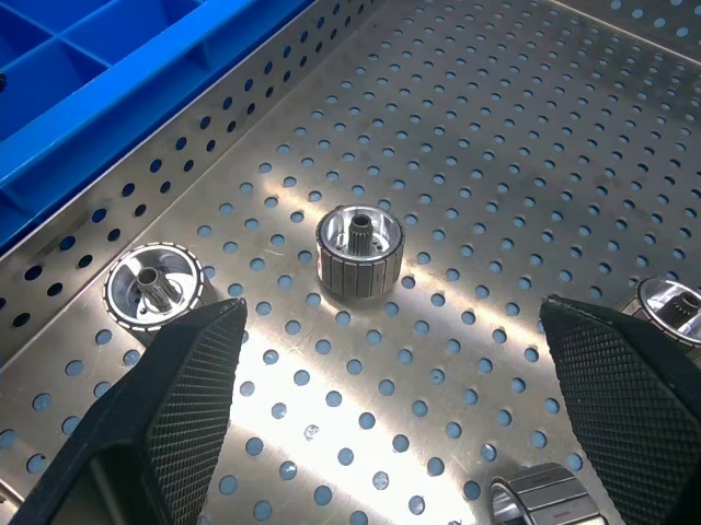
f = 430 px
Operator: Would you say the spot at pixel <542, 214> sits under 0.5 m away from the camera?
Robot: Yes
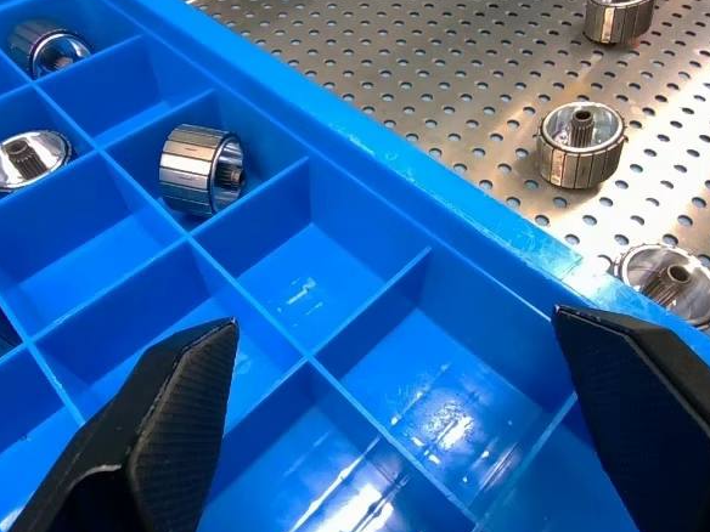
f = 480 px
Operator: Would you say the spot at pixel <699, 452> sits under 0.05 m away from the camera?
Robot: No
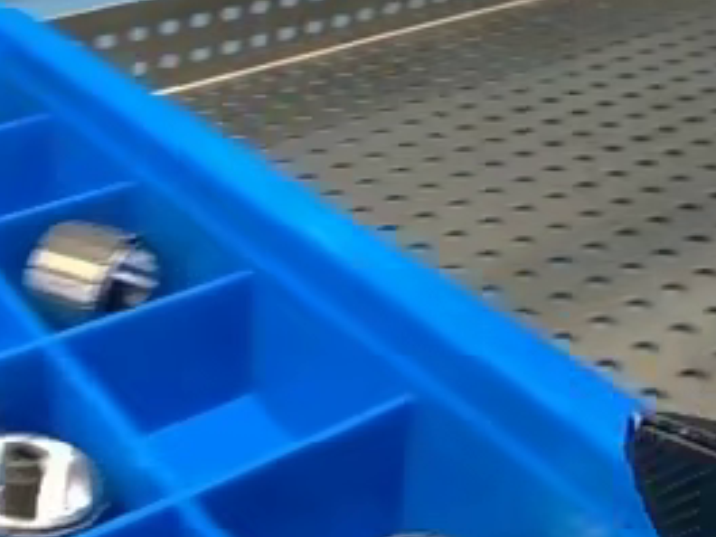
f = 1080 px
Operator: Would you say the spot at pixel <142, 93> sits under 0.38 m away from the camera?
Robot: Yes
